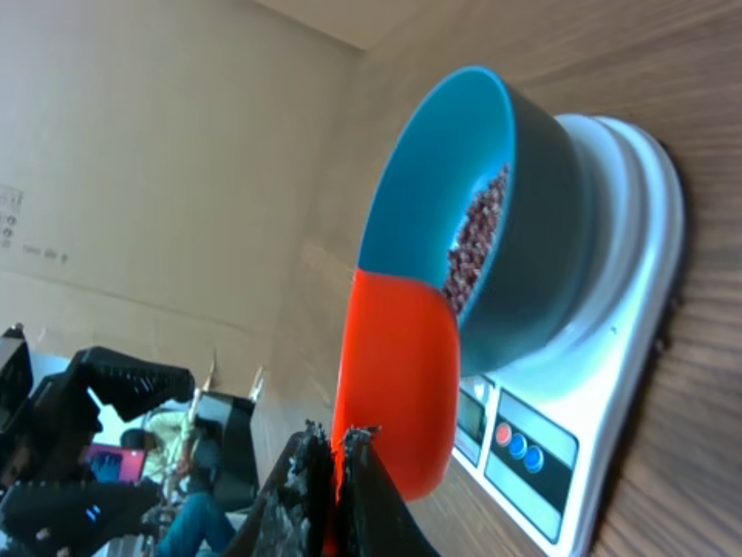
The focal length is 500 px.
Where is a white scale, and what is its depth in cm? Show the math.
Pixel: (541, 409)
Endpoints: (508, 515), (635, 127)
Size in the image = √((635 − 508)² + (515 − 127)²) = 408 px
Actual size ≈ 21.3 cm
Distance = focal length × actual size / size in the image = 500 × 21.3 / 408 = 26.1 cm
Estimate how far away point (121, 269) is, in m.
1.026
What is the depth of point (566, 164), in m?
0.218
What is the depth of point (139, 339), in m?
1.074
